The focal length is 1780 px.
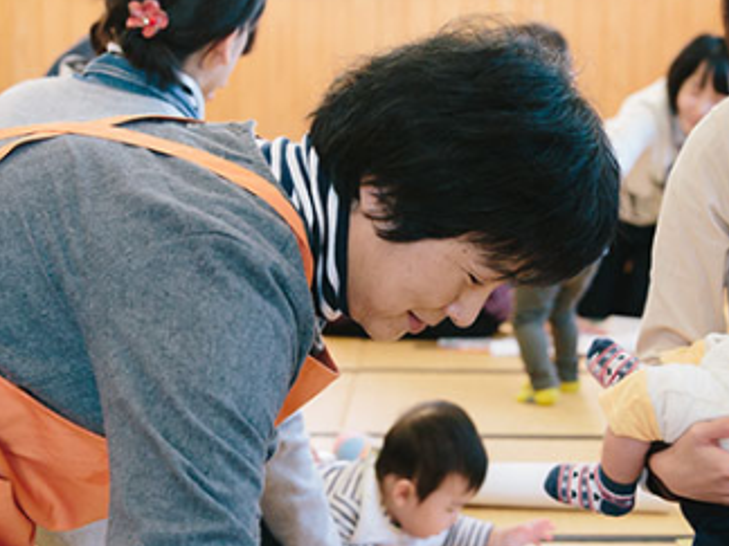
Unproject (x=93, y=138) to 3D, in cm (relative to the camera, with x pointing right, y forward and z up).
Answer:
(-20, 133, 10)

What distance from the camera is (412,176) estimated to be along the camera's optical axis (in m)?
1.26

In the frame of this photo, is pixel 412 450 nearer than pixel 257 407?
No

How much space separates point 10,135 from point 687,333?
918 mm

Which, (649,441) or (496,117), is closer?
(496,117)

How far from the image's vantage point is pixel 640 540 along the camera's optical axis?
2996 mm

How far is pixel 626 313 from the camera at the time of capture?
17.9ft

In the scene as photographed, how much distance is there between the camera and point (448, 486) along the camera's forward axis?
2763 millimetres

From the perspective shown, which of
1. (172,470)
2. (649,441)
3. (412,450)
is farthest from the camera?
(412,450)

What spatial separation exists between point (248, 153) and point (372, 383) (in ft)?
10.7

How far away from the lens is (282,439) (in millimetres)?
2208

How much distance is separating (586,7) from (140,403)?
20.5ft

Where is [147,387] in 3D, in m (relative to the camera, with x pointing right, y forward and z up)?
(-0.14, 1.15, -0.07)

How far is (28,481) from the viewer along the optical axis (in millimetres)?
1461

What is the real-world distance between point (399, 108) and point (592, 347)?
0.72 m

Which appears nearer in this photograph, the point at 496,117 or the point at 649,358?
the point at 496,117

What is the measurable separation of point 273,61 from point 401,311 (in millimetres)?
6074

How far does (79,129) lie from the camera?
136 cm

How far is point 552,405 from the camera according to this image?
422 centimetres

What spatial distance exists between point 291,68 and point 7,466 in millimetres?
5955

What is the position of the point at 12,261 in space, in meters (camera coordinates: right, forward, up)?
(-0.26, 1.34, 0.01)

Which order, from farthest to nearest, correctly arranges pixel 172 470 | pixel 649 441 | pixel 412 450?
1. pixel 412 450
2. pixel 649 441
3. pixel 172 470

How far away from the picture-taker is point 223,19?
7.84 feet
